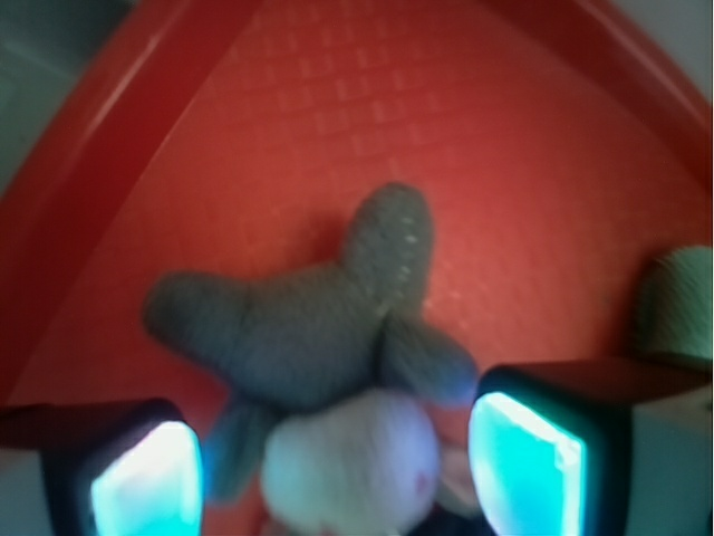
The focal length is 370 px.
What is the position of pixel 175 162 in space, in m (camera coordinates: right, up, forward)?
(-0.043, 0.029, 0.096)

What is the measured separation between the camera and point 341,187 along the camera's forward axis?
101 millimetres

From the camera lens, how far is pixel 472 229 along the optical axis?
104 mm

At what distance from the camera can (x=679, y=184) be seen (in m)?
0.112

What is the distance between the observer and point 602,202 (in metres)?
0.108

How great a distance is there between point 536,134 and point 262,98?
0.080 metres

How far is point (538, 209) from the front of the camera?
0.349ft

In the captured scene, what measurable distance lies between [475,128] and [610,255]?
0.057 meters

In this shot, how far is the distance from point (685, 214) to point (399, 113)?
102 millimetres

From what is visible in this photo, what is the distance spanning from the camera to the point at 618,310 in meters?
0.108

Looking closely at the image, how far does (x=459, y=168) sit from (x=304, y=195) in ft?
0.147

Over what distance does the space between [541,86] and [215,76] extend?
0.095 m

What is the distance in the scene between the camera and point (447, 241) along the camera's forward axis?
0.104 m

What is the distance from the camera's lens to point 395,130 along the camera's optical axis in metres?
0.102

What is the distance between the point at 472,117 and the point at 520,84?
0.019 metres

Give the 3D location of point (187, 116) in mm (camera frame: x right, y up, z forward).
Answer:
(-40, 42, 96)

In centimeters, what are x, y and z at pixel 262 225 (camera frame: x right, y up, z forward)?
(-2.0, 1.3, 9.8)

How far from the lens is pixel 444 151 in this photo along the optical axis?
0.340 ft
